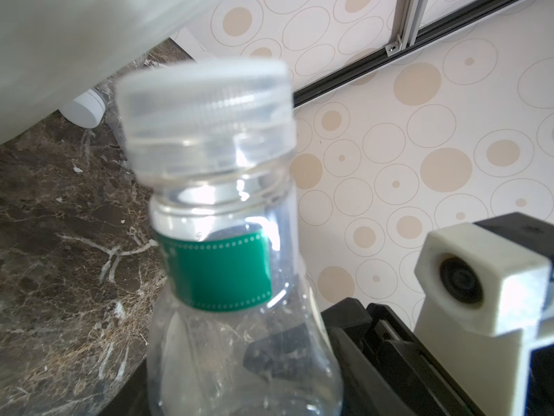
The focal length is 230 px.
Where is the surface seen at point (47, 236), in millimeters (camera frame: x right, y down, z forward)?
(-171, 20, 155)

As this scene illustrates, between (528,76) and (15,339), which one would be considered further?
(528,76)

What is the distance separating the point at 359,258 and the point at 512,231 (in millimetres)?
623

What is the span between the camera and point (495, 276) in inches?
3.41

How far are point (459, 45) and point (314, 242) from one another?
0.589 meters

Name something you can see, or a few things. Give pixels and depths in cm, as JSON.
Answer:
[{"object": "white cap", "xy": [85, 107], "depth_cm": 17.9}]

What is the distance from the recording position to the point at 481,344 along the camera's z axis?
0.110 metres

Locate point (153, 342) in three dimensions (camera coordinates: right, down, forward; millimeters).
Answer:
(-45, 45, 79)

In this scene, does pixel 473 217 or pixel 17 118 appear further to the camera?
pixel 473 217

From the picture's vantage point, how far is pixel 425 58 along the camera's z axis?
2.121ft

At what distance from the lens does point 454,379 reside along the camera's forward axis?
129 mm

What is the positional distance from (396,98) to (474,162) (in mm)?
238

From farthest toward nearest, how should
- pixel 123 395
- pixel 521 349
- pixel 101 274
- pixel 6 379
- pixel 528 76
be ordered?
pixel 528 76 > pixel 101 274 > pixel 6 379 > pixel 521 349 > pixel 123 395

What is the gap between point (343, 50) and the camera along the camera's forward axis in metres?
0.611

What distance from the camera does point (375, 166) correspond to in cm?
68.3

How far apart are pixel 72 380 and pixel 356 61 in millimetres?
802

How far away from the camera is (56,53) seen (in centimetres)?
7.3

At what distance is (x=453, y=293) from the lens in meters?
0.105
